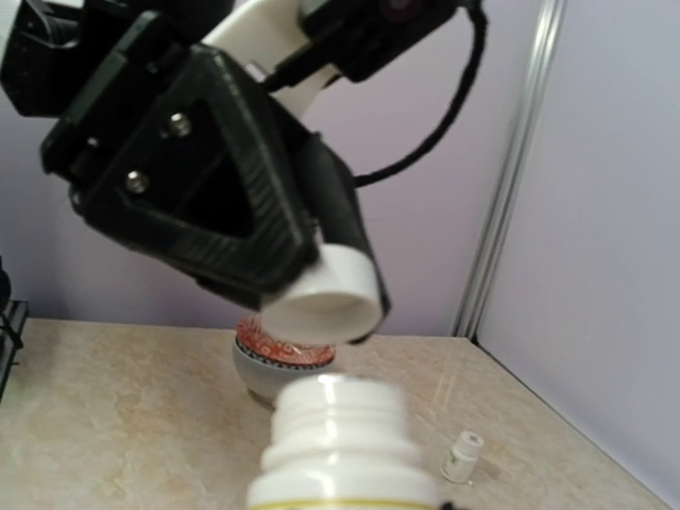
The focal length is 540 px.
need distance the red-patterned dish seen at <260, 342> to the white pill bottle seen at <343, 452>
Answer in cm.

about 54.9 cm

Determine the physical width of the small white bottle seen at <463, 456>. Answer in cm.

about 3.1 cm

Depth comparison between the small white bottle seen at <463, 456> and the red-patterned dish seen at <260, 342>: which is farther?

the red-patterned dish

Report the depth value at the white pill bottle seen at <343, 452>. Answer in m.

about 0.082 m

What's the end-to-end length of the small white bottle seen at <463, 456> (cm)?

about 5.6 cm

